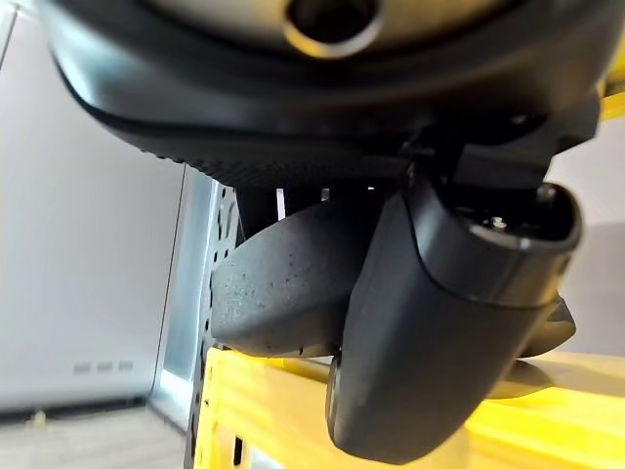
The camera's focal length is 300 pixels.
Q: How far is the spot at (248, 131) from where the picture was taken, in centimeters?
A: The spot at (248, 131) sits about 5.1 centimeters away.
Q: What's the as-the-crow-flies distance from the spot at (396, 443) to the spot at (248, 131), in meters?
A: My estimate is 0.085 meters.
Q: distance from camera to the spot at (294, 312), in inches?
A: 3.2 inches or so.
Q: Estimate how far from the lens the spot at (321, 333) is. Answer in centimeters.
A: Approximately 8.5 centimeters.
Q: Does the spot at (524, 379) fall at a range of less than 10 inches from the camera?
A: yes
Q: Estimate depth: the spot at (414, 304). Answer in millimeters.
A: Its depth is about 55 millimeters.
